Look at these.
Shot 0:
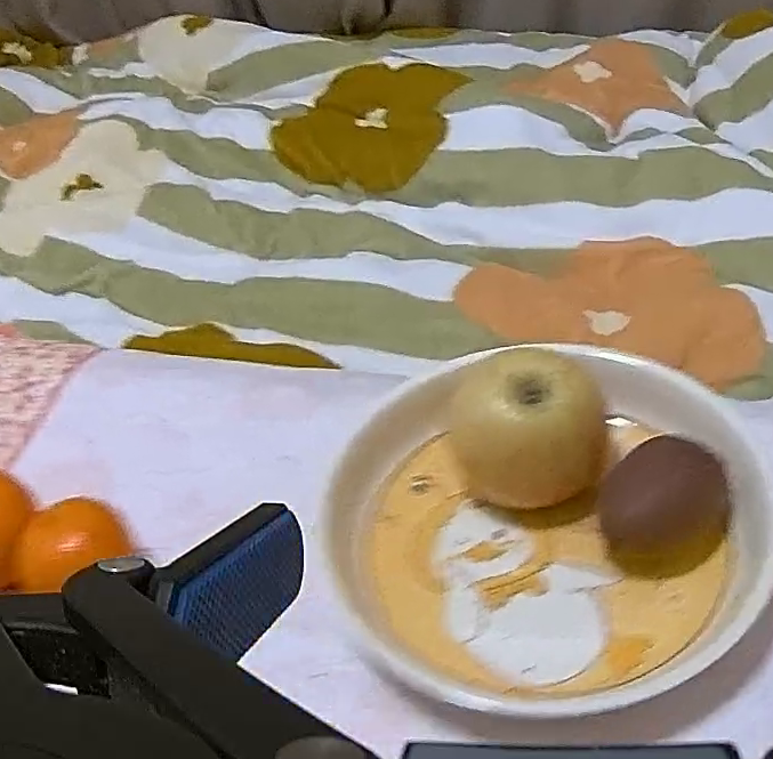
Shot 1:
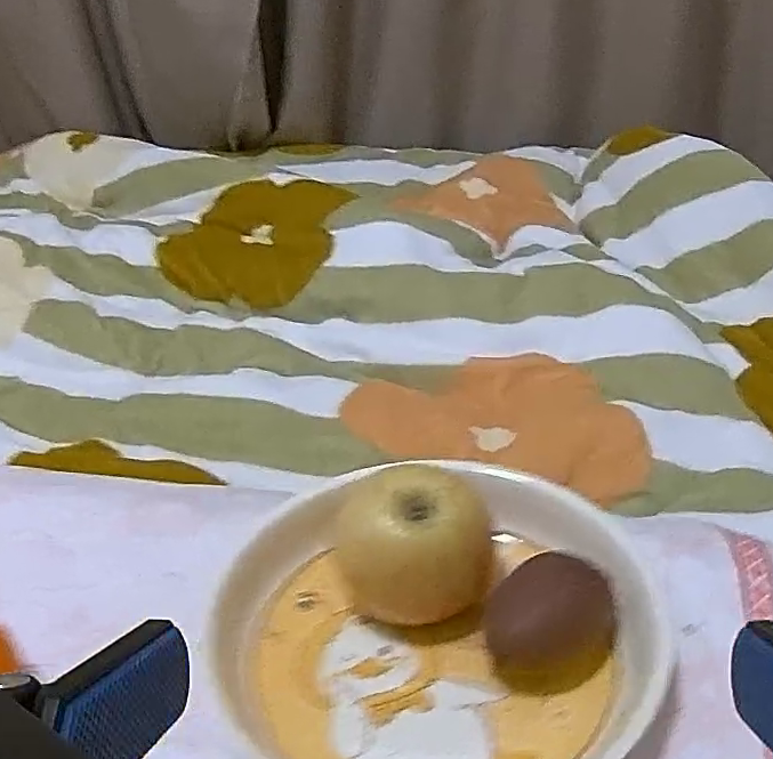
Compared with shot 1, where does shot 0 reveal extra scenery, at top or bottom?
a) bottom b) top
a)
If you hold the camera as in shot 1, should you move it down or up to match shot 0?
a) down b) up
a)
